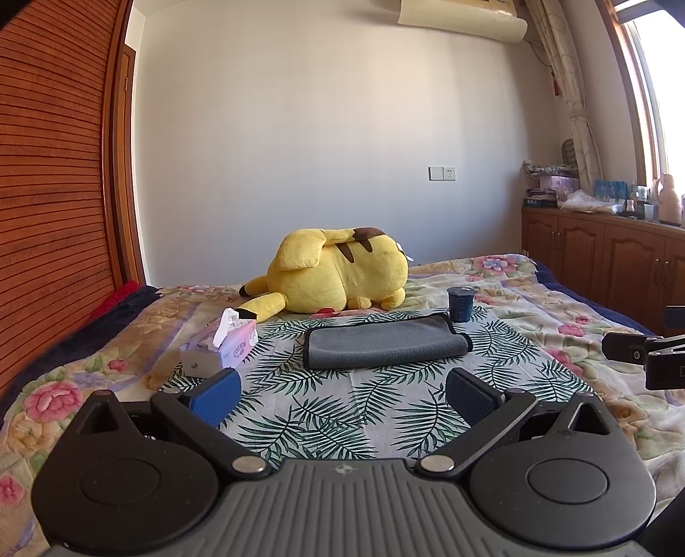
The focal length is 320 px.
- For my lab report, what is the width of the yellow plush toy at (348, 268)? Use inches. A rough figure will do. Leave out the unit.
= 8
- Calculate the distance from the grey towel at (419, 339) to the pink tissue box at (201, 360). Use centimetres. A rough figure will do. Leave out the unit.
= 39
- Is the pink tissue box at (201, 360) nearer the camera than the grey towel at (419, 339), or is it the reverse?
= pink tissue box
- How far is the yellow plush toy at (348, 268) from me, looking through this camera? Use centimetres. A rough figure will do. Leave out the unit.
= 85
